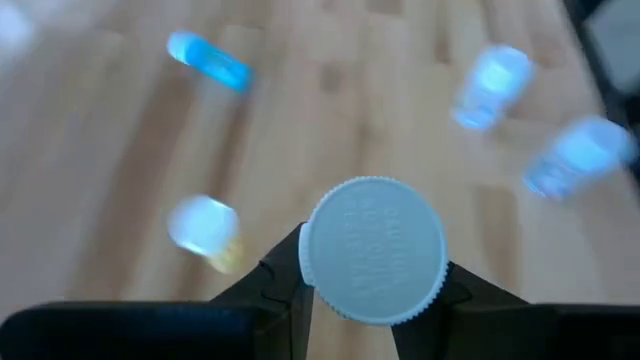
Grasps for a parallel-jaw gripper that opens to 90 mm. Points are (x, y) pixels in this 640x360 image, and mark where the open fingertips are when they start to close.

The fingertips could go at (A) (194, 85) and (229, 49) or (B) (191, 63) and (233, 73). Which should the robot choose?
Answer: A

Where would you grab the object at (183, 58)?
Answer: [[199, 83], [227, 51]]

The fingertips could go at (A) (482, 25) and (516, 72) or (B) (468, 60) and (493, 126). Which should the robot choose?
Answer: B

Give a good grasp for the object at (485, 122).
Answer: [[451, 82], [525, 99]]

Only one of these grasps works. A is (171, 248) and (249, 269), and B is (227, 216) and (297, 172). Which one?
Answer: A

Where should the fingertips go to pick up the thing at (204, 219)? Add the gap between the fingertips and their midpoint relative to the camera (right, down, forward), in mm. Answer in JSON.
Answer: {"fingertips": [[175, 270], [254, 215]], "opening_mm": 51, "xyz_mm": [-59, 33, 182]}

